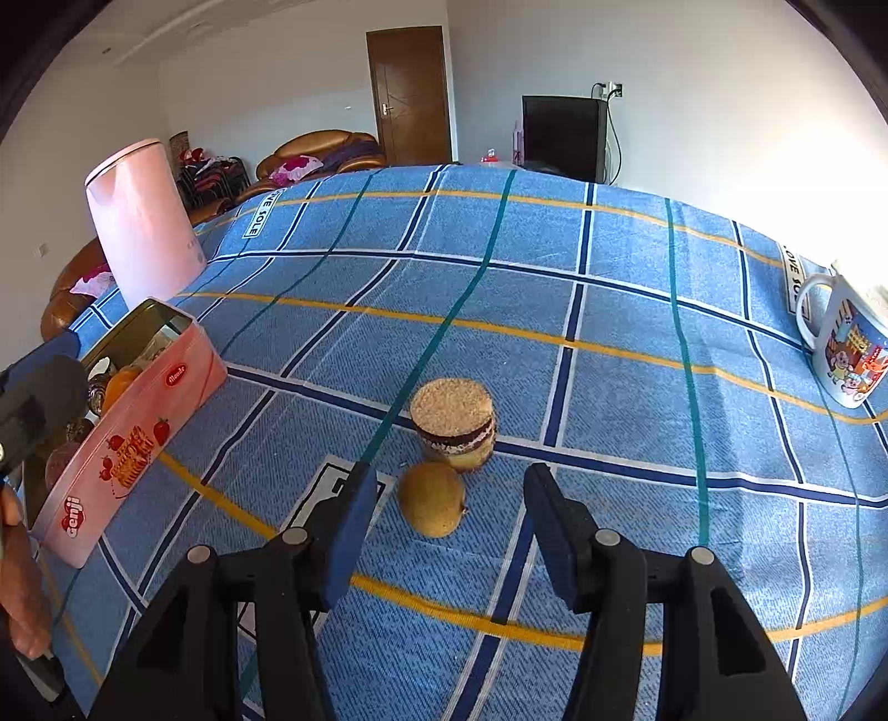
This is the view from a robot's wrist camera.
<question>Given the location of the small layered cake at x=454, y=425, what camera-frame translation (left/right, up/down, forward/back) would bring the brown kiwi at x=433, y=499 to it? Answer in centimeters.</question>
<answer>right 0.7 cm, up 2.6 cm, forward 1.2 cm</answer>
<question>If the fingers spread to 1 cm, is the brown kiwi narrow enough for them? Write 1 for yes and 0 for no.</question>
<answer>0</answer>
